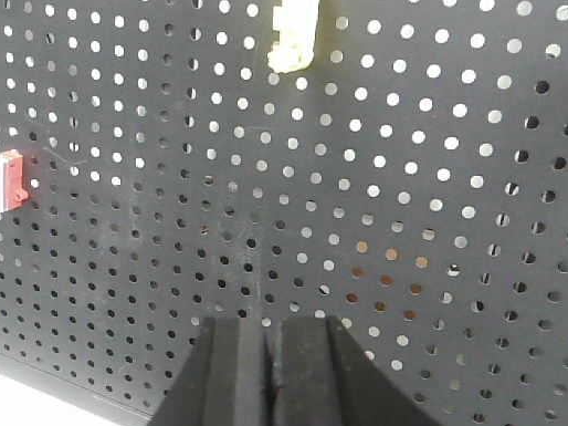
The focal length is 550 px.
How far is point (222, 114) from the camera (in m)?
0.31
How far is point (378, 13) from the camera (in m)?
0.27
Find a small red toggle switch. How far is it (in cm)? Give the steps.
Position in the image: (6, 179)
Endpoints: (7, 151), (7, 210)
Size in pixels = 210 - 151 = 59 px
True size ≈ 4.0 cm
Distance = focal length * true size / size in pixels = 550 * 4.0 / 59 = 37.3 cm
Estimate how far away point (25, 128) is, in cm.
36.5
